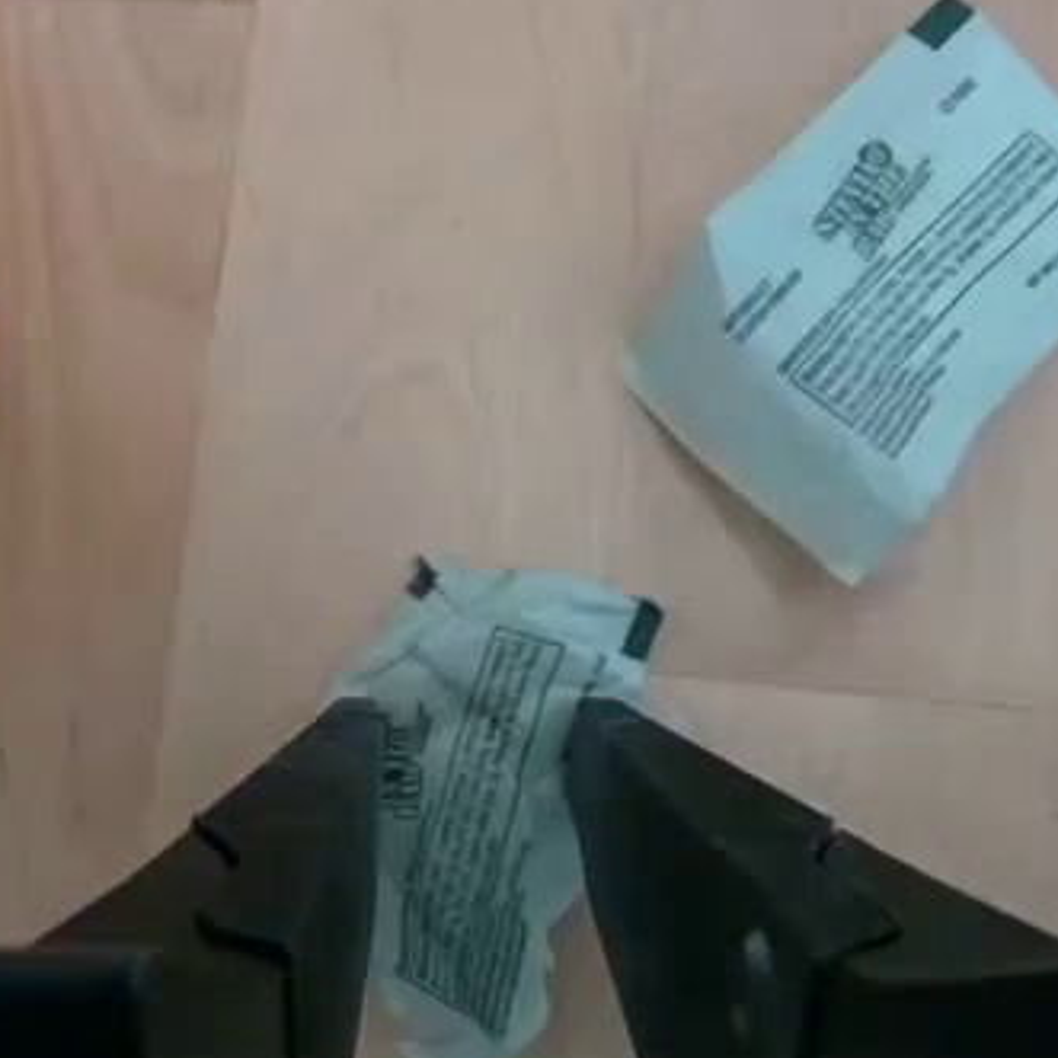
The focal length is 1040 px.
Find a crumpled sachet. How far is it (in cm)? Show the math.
Position in the image: (471, 819)
Endpoints: (393, 1012), (525, 571)
Size in the image = √((525 − 393)² + (1012 − 571)²) = 460 px
Physical size ≈ 4.5 cm
Depth = focal length × physical size ÷ size in the image = 1040 × 4.5 ÷ 460 = 10.2 cm
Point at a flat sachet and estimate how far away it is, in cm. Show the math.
Position in the image: (906, 276)
Endpoints: (757, 172), (1019, 382)
Size in the image = √((1019 − 757)² + (382 − 172)²) = 336 px
Physical size ≈ 3.4 cm
Depth = focal length × physical size ÷ size in the image = 1040 × 3.4 ÷ 336 = 10.5 cm
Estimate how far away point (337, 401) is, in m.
0.112
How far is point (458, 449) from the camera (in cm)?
11.0
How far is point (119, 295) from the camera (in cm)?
11.5
